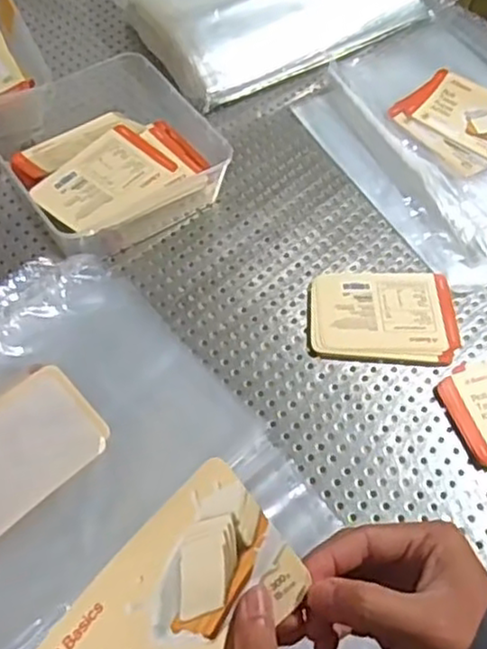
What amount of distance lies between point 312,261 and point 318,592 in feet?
1.360

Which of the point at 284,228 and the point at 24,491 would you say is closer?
the point at 24,491

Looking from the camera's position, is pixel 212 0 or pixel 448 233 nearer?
pixel 448 233

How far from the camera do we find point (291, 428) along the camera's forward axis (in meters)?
0.601

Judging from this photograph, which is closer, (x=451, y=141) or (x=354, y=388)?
(x=354, y=388)

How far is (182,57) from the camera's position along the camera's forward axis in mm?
773

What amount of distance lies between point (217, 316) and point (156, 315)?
5.7 centimetres

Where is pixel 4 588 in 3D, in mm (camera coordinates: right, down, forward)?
(-176, 194, 536)

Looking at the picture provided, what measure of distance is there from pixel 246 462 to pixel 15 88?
458 millimetres

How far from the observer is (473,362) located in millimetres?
644

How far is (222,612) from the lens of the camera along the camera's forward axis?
0.333m

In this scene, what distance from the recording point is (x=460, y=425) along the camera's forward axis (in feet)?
1.983

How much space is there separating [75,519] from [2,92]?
17.59 inches

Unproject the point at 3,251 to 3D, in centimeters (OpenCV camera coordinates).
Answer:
(-23.3, -7.2, 67.8)

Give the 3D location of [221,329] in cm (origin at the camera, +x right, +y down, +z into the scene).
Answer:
(-2.0, 0.4, 64.6)

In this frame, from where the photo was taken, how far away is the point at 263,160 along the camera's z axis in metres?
0.762

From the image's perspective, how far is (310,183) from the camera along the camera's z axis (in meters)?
0.749

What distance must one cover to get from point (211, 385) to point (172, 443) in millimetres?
63

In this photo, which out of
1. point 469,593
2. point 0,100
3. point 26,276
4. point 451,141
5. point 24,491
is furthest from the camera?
point 451,141

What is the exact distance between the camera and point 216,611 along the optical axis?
33.2 centimetres

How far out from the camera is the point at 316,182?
749mm

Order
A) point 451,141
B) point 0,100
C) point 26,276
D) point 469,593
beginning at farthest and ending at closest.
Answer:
point 451,141
point 0,100
point 26,276
point 469,593

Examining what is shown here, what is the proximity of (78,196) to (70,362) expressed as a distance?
168 millimetres
